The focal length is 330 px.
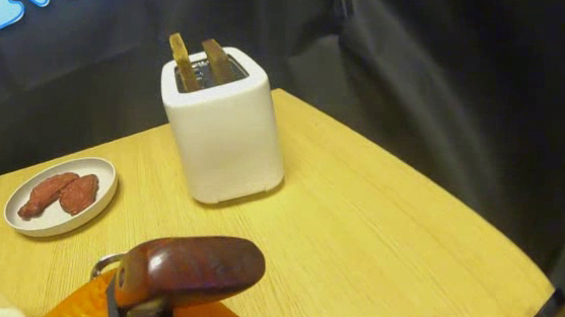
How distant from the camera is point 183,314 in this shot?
0.100 meters

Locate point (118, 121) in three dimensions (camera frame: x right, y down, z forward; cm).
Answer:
(-36.5, -9.6, 66.4)

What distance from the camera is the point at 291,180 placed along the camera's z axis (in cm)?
42.3

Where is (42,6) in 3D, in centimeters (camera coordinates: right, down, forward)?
(-46.6, -36.9, 47.4)

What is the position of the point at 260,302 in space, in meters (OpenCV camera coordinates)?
(-0.007, 0.141, 0.265)

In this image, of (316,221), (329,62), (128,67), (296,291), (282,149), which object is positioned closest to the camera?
(296,291)

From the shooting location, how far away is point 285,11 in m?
0.738

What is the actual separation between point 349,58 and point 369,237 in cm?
60.9

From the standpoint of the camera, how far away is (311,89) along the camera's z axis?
83.1 cm

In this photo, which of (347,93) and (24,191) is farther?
(347,93)

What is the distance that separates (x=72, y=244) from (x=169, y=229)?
13.2 centimetres

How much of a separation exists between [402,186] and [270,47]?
0.547 m

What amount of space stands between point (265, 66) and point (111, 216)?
1.835 feet

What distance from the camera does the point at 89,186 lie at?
440 millimetres

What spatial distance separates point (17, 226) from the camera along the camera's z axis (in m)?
0.352

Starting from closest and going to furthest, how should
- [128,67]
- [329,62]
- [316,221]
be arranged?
[316,221], [128,67], [329,62]

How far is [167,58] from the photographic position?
66.1 centimetres

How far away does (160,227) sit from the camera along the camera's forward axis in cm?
36.9

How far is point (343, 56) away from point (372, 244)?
62.8 cm

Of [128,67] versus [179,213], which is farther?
[128,67]

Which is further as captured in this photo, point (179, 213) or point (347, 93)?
point (347, 93)

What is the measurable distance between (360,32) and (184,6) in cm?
43.0

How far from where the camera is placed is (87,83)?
1.958 feet
